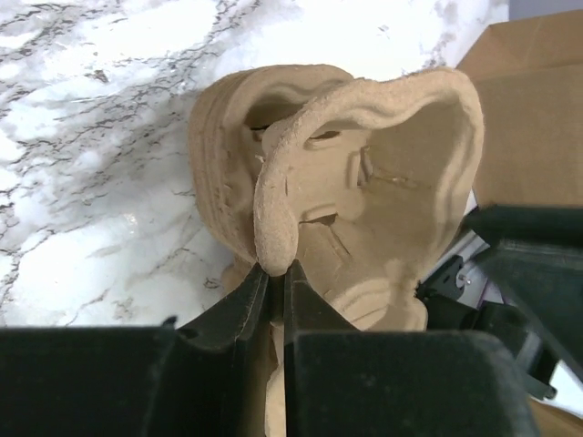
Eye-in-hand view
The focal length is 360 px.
**How far does the surface at [392, 29] sit from the surface at [117, 159]? Roughly is fine.**
About 27 centimetres

**Farther one, the surface at [454, 124] or the surface at [117, 159]?**
The surface at [117, 159]

**Estimate the camera's range to the surface at [129, 64]. Roughly is fine.**
About 20 centimetres

**Tell me if the surface at [31, 137] is farther away than the surface at [392, 29]. Yes or no?**
No

**Between the surface at [31, 137] and the surface at [454, 124], what's the distance? Roughly is fine.**
About 20 centimetres

**From this vantage point, how far off is the surface at [240, 237]? Roughly is fine.**
About 16 centimetres

**How far apart are the surface at [240, 237] and the surface at [440, 182] in real space, point to point? Roughly is fine.**
About 9 centimetres

